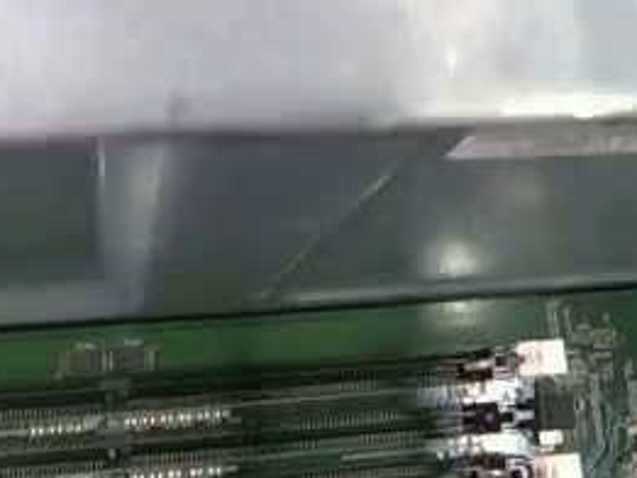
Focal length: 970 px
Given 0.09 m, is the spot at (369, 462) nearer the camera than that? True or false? False.
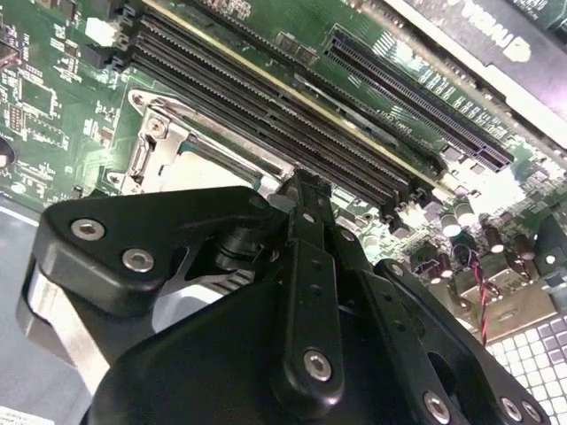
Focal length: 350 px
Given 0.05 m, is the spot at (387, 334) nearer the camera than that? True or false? False.
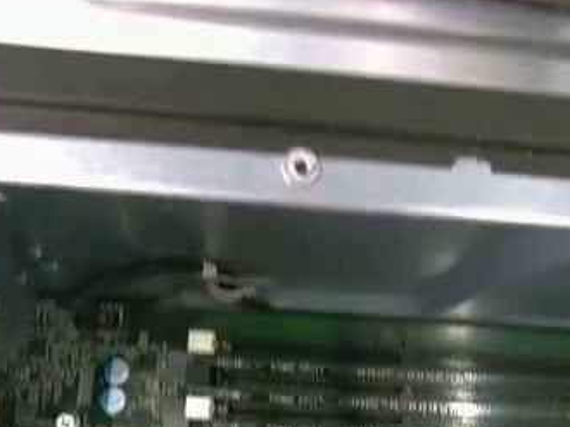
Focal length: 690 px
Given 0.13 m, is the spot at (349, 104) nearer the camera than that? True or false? True.
